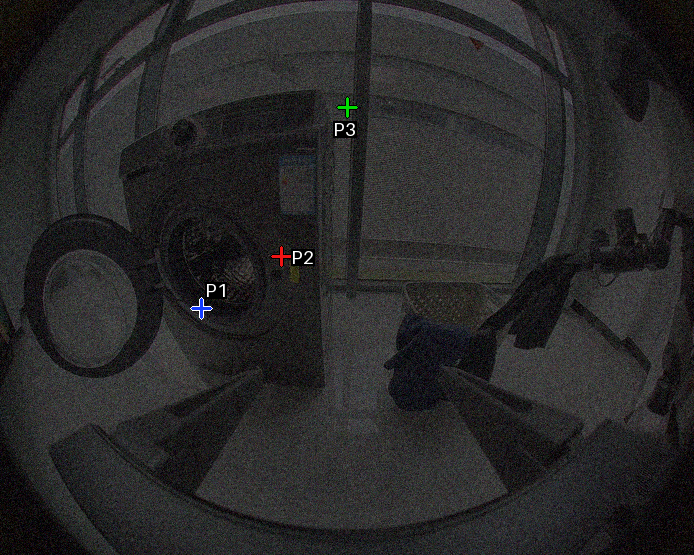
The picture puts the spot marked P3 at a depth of 79.0 cm.
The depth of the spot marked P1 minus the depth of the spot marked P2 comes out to 8.4 cm.
